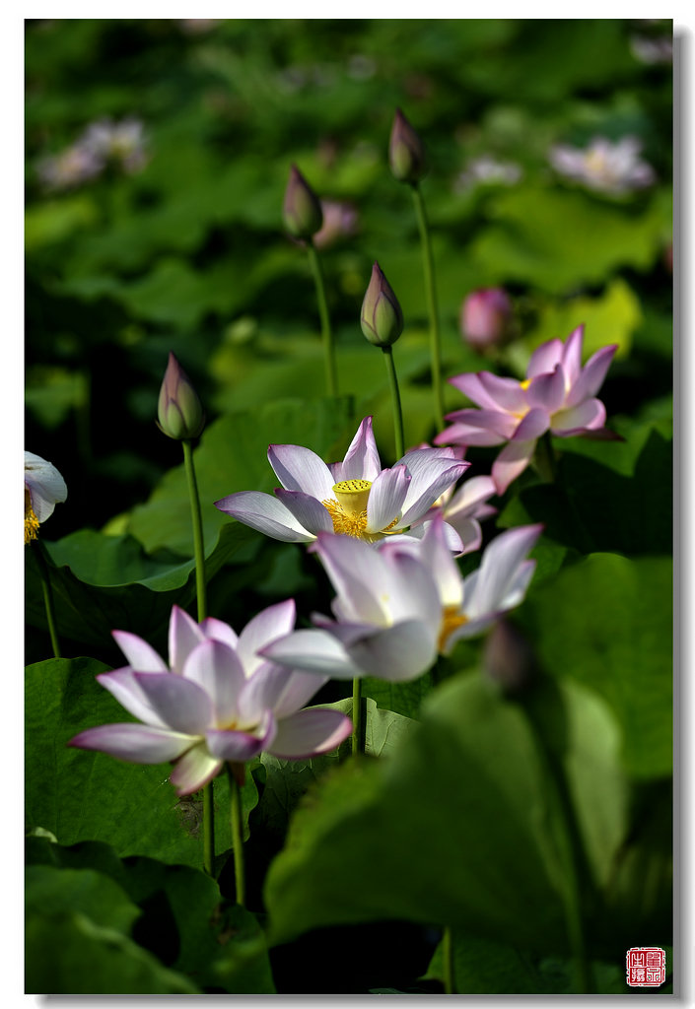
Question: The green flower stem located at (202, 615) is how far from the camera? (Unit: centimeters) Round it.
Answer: 150 cm

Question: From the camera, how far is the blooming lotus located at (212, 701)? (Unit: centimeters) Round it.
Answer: 121 cm

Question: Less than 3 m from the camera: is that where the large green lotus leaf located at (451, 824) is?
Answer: yep

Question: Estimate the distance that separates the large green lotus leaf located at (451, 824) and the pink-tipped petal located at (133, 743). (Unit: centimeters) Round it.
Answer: 26 cm

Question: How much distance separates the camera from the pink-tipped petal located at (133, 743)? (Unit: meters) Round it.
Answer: 1.21 m

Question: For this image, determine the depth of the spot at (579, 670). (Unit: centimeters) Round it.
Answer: 119 cm

